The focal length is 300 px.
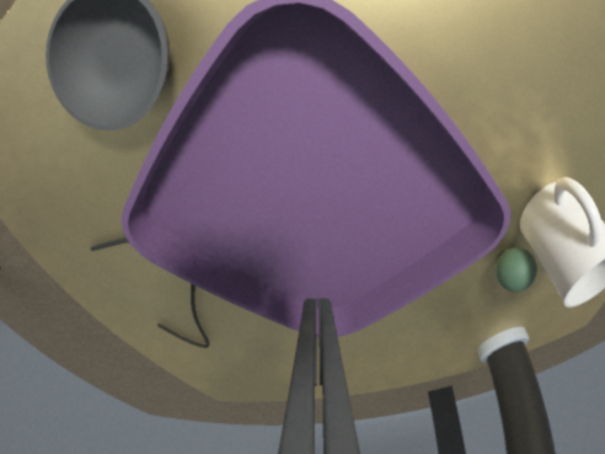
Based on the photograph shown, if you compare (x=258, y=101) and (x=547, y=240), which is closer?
(x=258, y=101)

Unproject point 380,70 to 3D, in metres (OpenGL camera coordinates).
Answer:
(0.042, 0.085, -0.143)

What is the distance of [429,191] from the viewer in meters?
0.196

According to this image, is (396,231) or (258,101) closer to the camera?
(258,101)

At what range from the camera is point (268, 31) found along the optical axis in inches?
5.10

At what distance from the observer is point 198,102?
0.511 ft

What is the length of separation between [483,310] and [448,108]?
276 mm

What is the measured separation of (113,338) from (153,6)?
264.5cm

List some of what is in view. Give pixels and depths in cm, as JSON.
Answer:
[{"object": "tray", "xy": [311, 172], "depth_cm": 18.8}, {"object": "ball", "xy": [515, 270], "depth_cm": 21.4}, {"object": "mug", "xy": [571, 241], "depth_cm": 15.5}, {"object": "bowl", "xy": [107, 55], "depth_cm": 13.0}]

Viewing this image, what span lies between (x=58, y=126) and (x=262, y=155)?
0.161m

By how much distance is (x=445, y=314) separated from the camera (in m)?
0.315

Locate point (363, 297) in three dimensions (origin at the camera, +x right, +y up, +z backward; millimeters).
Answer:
(58, -67, -276)

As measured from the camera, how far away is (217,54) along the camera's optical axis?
111 millimetres

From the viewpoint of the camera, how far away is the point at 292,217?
0.700 feet

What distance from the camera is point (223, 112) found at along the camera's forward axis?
161 millimetres

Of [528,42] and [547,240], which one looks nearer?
[528,42]

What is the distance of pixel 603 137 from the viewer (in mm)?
153

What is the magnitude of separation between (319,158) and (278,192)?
3.7 centimetres
